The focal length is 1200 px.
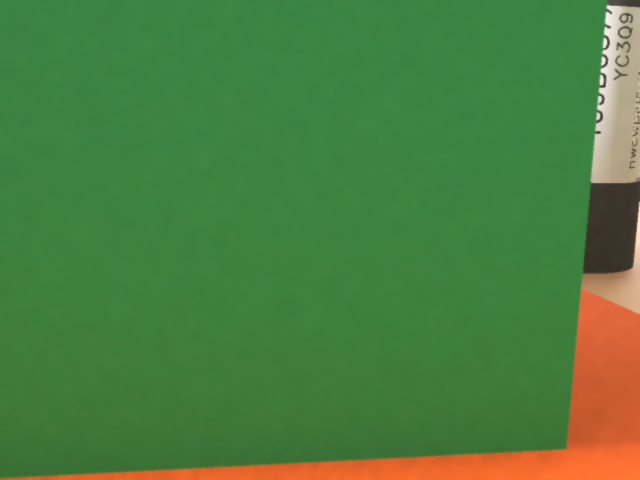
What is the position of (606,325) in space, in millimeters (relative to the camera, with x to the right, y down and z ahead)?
(104, 31, 434)

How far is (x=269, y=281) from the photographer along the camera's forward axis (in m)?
0.275

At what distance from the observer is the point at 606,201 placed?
521mm

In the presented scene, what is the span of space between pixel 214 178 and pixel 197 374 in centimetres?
4.5

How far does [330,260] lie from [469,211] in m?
0.036

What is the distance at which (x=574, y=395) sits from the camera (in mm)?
349

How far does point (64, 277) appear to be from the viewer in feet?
0.861

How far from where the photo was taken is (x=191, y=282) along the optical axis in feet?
0.886

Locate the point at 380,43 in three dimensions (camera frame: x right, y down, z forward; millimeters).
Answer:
(14, -44, 271)

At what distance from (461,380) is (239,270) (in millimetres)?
63

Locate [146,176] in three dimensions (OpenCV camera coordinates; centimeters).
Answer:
(-3.8, -1.4, 26.3)

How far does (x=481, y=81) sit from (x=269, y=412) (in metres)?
0.092

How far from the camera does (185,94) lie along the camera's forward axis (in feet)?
0.859

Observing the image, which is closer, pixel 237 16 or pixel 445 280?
pixel 237 16

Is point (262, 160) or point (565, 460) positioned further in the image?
point (565, 460)

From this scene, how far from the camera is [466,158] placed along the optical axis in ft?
0.924

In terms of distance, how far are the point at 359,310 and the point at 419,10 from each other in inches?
2.77

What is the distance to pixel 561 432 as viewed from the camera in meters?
0.302

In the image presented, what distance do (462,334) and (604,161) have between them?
250 millimetres

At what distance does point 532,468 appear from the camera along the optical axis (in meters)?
0.289
